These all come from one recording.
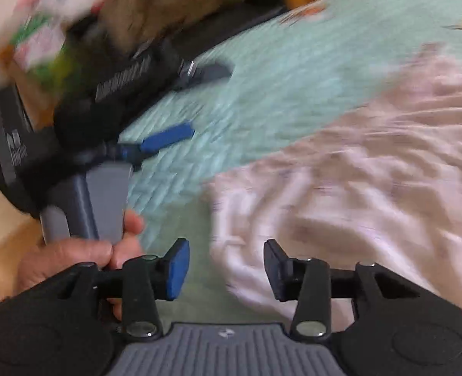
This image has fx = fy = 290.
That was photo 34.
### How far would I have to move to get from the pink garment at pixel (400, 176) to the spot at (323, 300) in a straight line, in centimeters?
18.4 centimeters

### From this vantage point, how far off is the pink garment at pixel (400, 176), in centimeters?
20.7 centimeters

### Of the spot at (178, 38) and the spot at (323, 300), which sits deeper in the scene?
The spot at (178, 38)

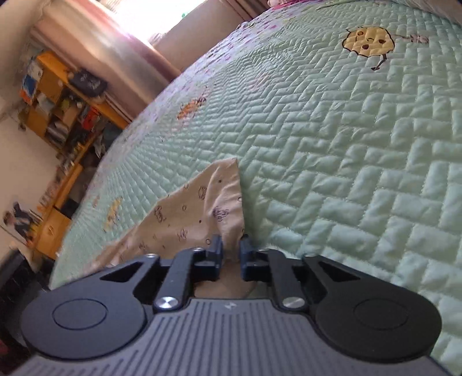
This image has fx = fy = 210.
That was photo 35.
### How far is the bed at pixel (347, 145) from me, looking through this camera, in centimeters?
15.1 centimeters

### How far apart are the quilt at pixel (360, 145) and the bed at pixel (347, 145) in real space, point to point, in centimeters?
1.2 centimeters

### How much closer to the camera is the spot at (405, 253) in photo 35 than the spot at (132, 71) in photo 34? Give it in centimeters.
6.0 centimeters

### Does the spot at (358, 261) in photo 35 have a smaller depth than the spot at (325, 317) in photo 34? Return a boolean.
False

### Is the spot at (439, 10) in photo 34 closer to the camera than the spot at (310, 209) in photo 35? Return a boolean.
False

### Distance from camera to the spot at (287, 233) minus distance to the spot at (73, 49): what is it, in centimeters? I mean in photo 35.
-136.6 centimeters

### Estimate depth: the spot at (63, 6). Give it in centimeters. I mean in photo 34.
105.1 centimeters

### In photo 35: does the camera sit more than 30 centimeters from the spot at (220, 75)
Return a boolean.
True

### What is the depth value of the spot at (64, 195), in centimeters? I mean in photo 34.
15.4 centimeters

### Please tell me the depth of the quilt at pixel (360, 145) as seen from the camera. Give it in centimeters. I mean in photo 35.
14.2 centimeters

